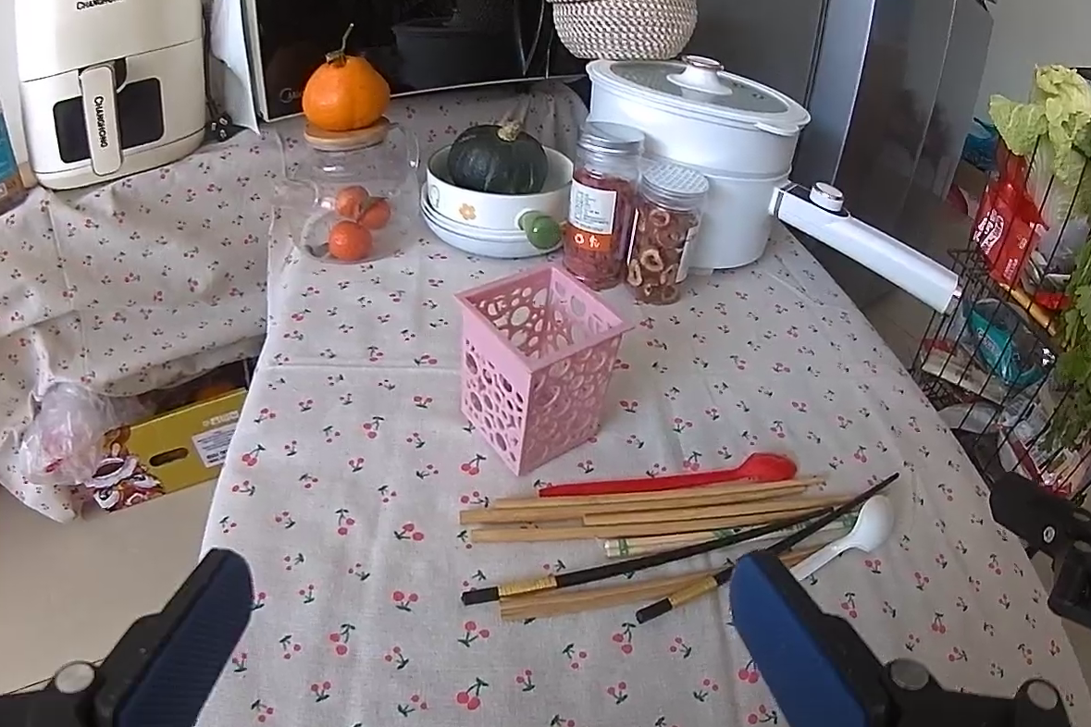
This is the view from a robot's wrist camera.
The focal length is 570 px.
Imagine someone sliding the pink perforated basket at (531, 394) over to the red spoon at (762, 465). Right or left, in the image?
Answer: right
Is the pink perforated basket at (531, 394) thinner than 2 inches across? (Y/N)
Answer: N
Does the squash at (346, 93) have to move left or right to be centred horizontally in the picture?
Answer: right
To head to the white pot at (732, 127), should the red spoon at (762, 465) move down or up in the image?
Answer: up
